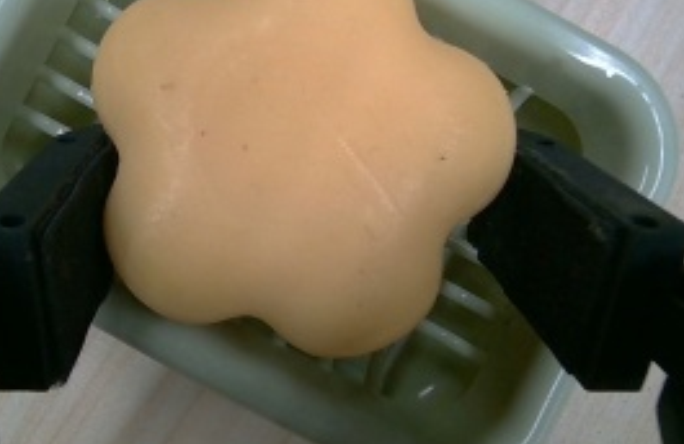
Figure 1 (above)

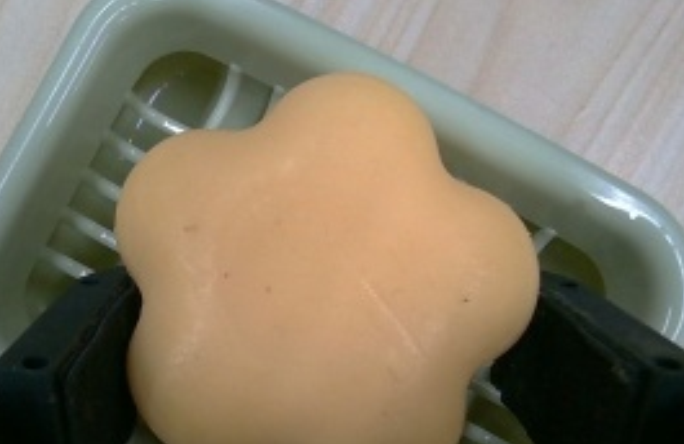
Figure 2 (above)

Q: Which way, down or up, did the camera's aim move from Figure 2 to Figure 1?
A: down
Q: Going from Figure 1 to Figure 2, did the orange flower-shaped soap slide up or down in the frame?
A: down
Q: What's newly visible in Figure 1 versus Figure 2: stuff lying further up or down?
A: down
